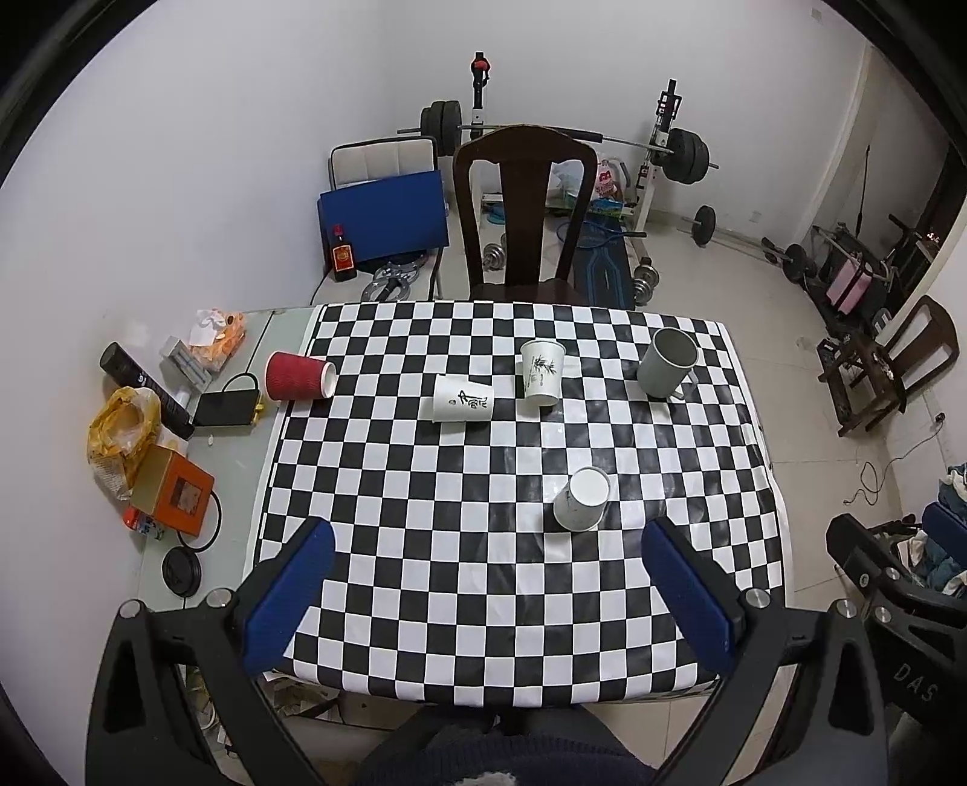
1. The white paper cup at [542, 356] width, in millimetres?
62 millimetres
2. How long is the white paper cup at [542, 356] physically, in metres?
0.105 metres
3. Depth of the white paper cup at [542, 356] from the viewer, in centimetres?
55.7 centimetres
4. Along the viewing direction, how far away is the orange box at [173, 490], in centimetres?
41.1 centimetres
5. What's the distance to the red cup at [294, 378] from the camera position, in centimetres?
54.7 centimetres
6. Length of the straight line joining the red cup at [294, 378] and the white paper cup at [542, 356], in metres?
0.399 metres
